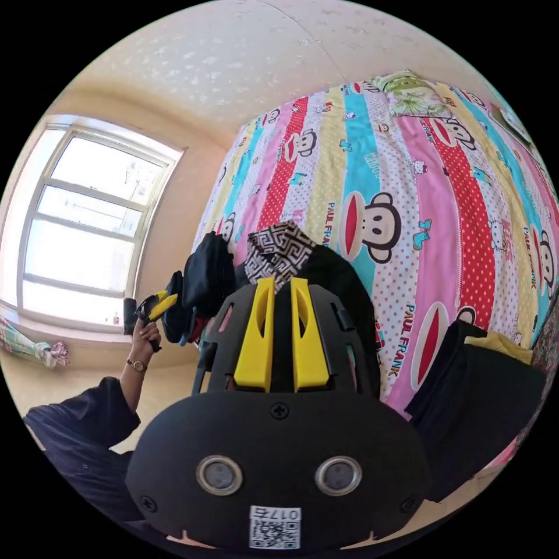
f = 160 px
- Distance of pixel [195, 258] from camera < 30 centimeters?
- no
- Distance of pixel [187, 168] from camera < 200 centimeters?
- yes
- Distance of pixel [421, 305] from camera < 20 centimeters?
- no
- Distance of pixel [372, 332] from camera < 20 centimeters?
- no
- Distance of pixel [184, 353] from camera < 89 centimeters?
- no
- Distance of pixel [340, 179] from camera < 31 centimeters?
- no
